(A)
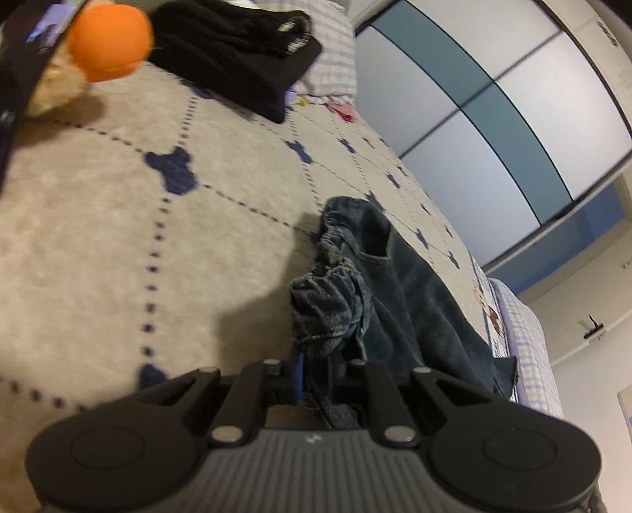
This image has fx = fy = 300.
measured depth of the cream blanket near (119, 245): 16.8 centimeters
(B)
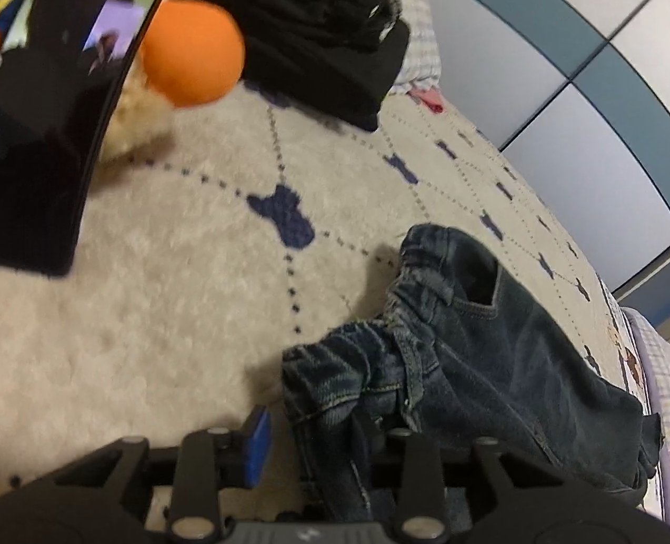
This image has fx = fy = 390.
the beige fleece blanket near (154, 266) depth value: 20.0 centimeters
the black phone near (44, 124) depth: 13.5 centimeters
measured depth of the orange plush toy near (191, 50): 18.1 centimeters
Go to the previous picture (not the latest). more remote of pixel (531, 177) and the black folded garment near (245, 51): Pixel (531, 177)
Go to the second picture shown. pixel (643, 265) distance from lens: 145.6 centimeters
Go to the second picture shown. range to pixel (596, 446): 32.3 centimeters
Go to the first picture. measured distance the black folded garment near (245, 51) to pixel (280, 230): 28.8 centimeters
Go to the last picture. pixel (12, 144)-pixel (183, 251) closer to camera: Pixel (12, 144)
